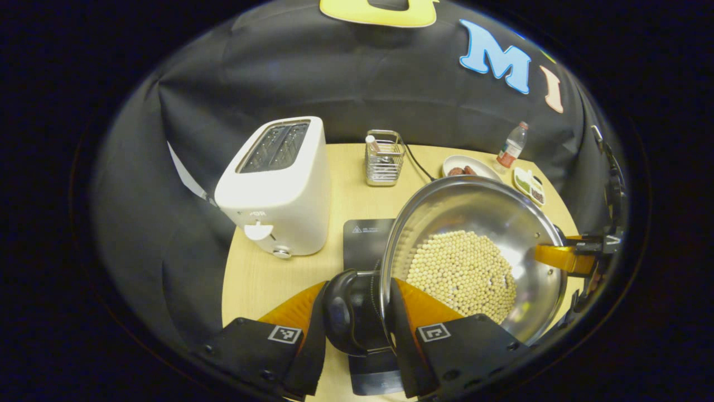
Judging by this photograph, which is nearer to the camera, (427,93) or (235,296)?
(235,296)

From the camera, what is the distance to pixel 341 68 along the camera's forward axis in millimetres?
302

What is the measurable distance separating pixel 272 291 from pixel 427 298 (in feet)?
0.81

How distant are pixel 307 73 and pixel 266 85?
106 millimetres

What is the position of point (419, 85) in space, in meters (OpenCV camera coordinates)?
(0.167, -0.347, 0.349)

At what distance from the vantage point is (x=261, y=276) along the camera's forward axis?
9.85 inches

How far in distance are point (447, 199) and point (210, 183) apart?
817mm

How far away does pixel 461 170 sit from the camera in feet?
1.39

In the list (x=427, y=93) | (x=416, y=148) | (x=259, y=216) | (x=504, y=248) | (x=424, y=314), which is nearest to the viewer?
(x=424, y=314)

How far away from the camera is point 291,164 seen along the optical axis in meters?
0.19

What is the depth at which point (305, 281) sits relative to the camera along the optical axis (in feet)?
0.83

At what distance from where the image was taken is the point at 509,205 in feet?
0.63

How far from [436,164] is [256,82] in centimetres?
54.7

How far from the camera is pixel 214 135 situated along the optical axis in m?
0.39

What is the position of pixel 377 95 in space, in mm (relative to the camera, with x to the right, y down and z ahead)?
(54, -309, 374)

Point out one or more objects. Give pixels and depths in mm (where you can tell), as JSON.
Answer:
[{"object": "small wire basket", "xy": [384, 159]}, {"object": "flat black induction cooktop", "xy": [365, 240], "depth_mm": 258}, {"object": "white two-slot toaster", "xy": [279, 190], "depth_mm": 161}]

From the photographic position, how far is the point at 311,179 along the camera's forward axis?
19.4cm
